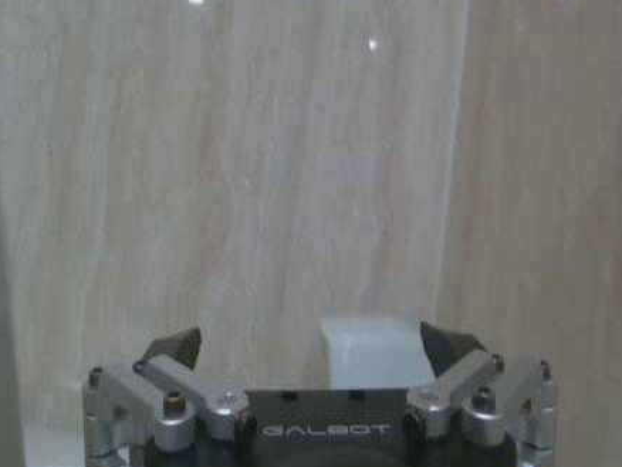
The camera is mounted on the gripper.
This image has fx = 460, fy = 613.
the spot at (453, 13) observed depth = 44.9 centimetres
the spot at (185, 94) vs the spot at (592, 10) farther = the spot at (185, 94)
Euclidean distance the spot at (352, 83) to the spot at (185, 94) = 15.5 centimetres
